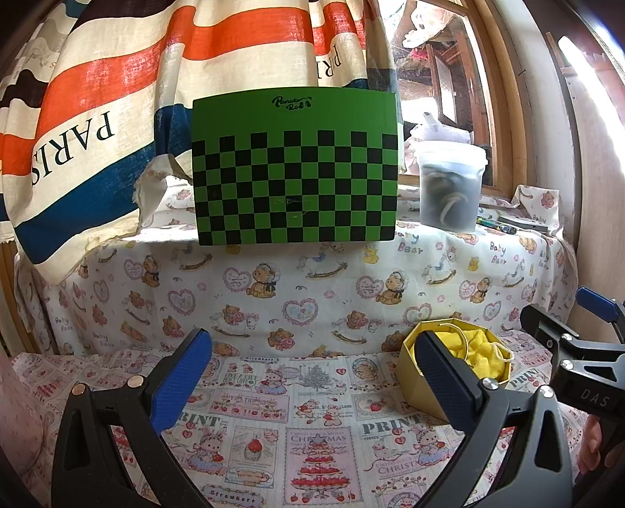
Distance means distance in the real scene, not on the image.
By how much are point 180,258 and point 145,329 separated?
12.2cm

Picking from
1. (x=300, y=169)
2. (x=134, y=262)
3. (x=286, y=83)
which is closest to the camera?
(x=300, y=169)

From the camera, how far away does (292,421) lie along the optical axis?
0.172m

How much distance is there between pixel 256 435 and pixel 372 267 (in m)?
0.186

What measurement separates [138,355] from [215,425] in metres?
0.163

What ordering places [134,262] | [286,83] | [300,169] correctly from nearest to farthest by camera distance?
[300,169] → [134,262] → [286,83]

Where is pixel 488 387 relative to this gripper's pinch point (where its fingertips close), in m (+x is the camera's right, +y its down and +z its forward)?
(0.059, 0.007, -0.076)

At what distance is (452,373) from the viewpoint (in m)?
0.069

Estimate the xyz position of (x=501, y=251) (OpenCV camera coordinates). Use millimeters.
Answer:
(233, -11, 225)

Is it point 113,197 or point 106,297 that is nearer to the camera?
point 113,197

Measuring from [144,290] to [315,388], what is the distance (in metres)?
0.218

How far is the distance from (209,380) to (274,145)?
9.11 inches

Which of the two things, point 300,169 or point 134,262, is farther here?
point 134,262

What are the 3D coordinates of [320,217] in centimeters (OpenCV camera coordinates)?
(0.8, -3.5, 19.2)

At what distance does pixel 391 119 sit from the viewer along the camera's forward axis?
0.165m

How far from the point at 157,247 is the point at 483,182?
58.2cm

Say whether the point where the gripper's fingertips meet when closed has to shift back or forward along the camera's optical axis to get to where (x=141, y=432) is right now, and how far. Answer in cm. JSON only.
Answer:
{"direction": "back", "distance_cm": 9.0}

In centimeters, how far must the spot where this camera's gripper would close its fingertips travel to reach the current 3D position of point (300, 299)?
10.9

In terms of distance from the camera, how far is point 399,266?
232 millimetres

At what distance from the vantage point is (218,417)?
16.6 centimetres

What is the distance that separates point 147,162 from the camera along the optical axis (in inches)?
8.24

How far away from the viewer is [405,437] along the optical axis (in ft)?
0.481

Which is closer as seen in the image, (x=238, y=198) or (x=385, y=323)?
(x=238, y=198)

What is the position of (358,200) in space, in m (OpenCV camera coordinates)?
(0.039, -0.050, 0.188)

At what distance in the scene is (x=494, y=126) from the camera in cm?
32.9

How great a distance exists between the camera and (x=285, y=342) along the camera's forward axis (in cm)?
25.4

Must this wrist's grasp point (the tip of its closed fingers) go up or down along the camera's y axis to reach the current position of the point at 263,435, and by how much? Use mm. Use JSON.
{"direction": "down", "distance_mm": 106}
